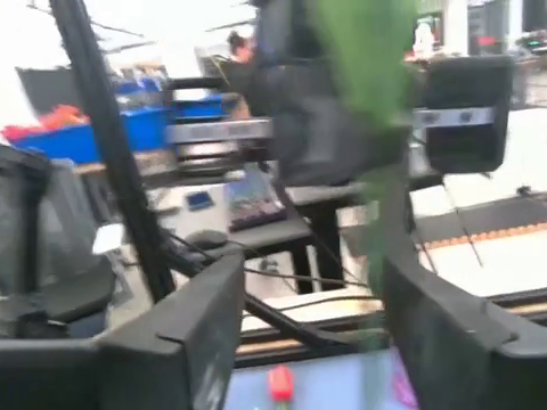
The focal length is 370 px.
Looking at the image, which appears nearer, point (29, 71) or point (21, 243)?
point (21, 243)

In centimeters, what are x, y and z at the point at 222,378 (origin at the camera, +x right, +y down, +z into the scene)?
(-1.2, 4.1, 8.6)

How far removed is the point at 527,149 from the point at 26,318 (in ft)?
10.923

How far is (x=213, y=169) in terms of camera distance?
0.195 meters

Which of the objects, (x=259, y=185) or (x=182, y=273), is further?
(x=259, y=185)

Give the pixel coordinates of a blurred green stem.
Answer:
[377,216]

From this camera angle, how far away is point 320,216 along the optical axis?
90.7cm

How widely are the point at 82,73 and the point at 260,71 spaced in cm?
35.9

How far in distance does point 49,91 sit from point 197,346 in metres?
4.225

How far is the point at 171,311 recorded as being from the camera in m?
0.068

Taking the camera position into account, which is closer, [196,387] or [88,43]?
[196,387]

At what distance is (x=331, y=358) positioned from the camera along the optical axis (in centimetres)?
57.7

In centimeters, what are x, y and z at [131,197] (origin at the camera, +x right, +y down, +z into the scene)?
(-19.2, -1.0, 49.8)

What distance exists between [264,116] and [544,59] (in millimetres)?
4549

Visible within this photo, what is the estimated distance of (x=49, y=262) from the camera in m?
1.789

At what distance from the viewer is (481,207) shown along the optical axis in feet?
9.160

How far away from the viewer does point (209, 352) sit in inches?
3.00

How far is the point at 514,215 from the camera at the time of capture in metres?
2.576
